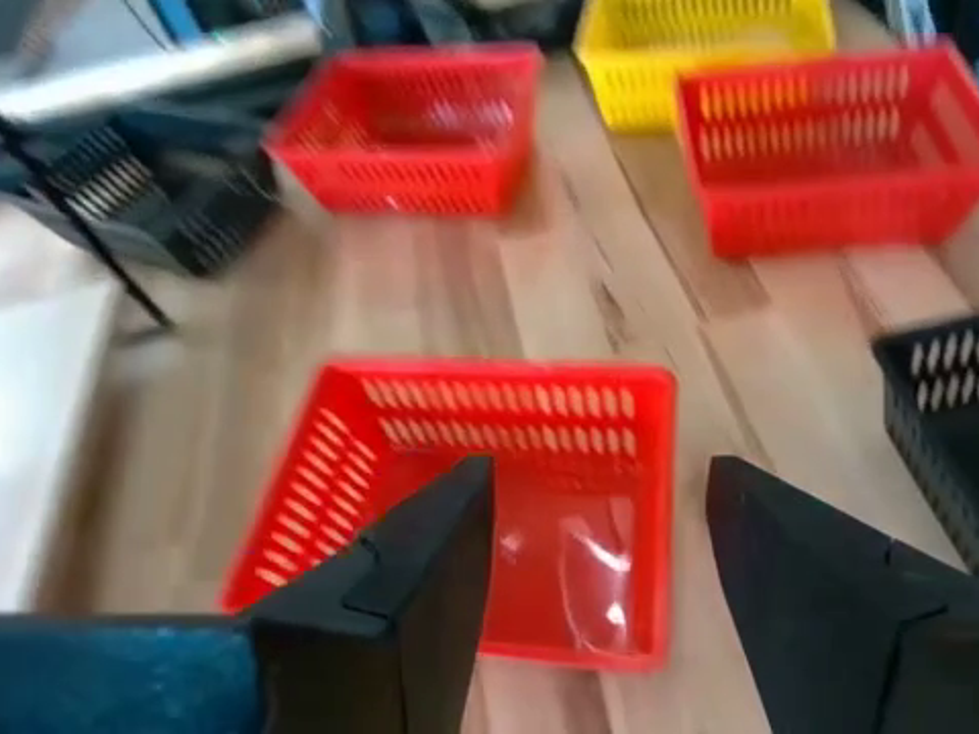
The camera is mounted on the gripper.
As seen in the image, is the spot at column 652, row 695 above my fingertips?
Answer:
no
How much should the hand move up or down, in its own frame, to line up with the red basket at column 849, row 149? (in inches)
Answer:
1.8 in up
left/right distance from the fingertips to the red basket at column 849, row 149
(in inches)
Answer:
6.7 in to the right
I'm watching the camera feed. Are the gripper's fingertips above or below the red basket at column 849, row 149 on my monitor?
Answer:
below
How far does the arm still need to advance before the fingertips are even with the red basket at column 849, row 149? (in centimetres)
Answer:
approximately 33.3 cm
